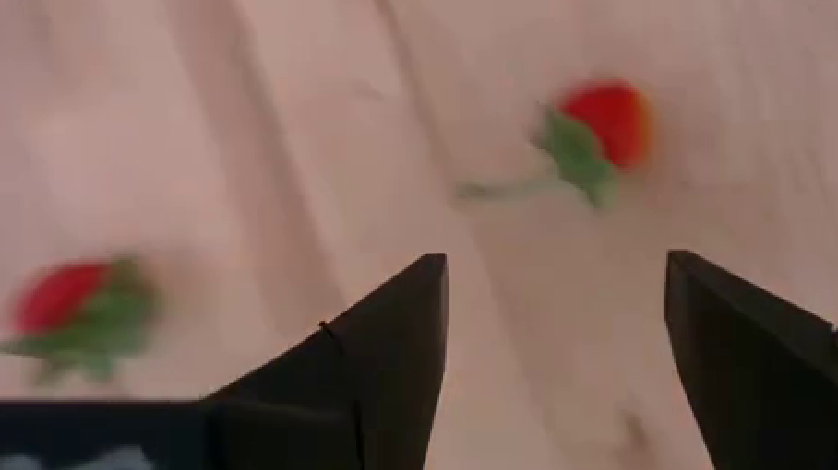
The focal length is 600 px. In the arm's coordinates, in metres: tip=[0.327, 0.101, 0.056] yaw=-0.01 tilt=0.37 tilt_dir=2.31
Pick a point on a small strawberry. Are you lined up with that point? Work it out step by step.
Small strawberry: at (602, 126)
Going straight down, the gripper lands at: (590, 222)
Gap right in the picture ≈ 0.005 m
Gap up in the picture ≈ 0.028 m
Picture right, in the arm's axes = (cos(yaw), sin(yaw)) = (cos(-0.01), sin(-0.01)) = (1.000, -0.010)
Picture up, in the arm's axes = (-sin(yaw), cos(yaw)) = (0.010, 1.000)
Move = gap right × picture right + gap up × picture up = 0.005 × (1.000, -0.010) + 0.028 × (0.010, 1.000) = (0.005, 0.028) m
Target = tip + move = (0.327, 0.101) + (0.005, 0.028) = (0.332, 0.129) m
Length of the move = √(0.005² + 0.028²) = 0.028 m
Lined up (within 0.02 m)? 0.028 ≥ 0.02, so no
